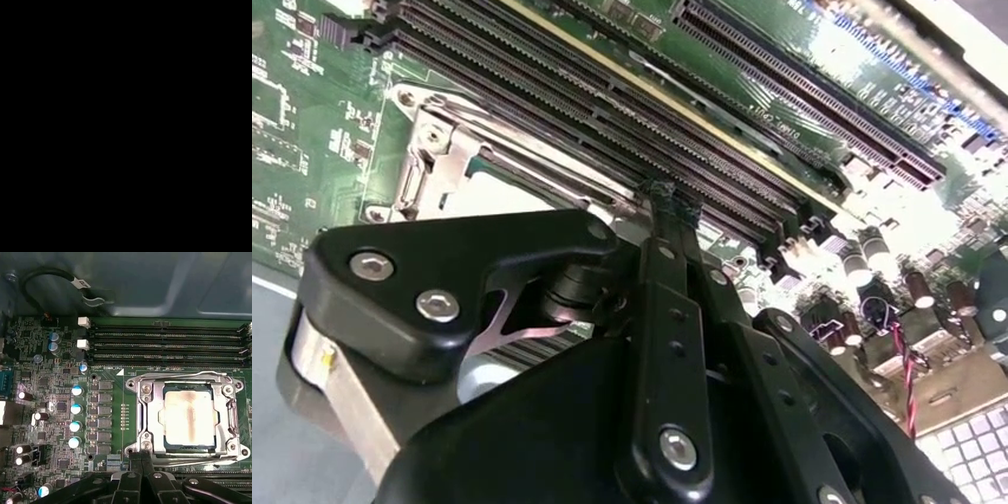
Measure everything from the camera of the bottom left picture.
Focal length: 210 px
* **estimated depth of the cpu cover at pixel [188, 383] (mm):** 177
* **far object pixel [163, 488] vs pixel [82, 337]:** pixel [82, 337]
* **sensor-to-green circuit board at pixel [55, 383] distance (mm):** 179
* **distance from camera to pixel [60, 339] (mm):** 184
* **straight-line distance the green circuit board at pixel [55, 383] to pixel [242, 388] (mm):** 162
